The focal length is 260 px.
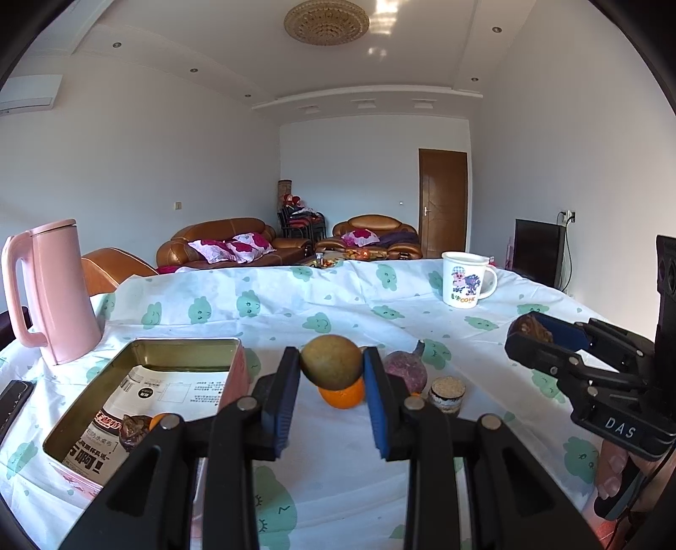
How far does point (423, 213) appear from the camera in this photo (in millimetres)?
4132

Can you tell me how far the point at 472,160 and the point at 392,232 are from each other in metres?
2.00

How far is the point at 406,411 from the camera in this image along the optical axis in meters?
0.07

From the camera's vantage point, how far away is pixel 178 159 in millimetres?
2342

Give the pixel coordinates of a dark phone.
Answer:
(13, 401)

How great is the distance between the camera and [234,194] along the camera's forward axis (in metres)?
3.43

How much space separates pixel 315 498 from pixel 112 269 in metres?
1.37

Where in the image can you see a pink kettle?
[55, 291]

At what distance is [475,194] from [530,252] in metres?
2.64

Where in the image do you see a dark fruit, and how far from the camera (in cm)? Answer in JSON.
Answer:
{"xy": [133, 427], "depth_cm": 14.1}

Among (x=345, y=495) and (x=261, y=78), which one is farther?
(x=261, y=78)

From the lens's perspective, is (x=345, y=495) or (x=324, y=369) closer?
(x=324, y=369)

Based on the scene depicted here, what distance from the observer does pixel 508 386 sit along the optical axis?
0.735 feet

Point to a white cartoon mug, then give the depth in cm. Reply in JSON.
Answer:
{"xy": [464, 279], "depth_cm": 43.5}

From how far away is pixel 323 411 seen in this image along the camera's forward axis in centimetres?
22.0

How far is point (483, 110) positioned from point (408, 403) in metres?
4.33

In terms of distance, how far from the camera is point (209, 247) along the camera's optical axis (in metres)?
2.36

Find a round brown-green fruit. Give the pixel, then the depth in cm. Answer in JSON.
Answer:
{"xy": [332, 361], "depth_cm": 10.8}

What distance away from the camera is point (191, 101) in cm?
224.3

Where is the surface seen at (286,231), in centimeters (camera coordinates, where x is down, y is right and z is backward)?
(-99.1, -75.5, -427.7)

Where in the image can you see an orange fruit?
(158, 418)

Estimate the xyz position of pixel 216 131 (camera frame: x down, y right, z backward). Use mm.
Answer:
(-2177, -1566, -2824)

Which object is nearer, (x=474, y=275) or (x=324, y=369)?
(x=324, y=369)
